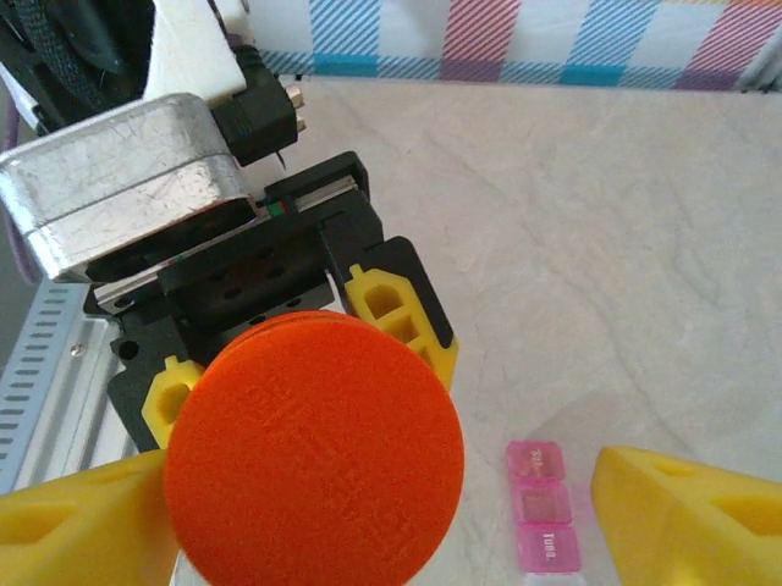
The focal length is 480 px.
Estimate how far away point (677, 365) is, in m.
0.418
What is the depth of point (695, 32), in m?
0.631
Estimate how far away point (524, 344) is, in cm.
42.1
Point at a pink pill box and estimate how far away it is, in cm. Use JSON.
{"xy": [544, 506], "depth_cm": 33.4}
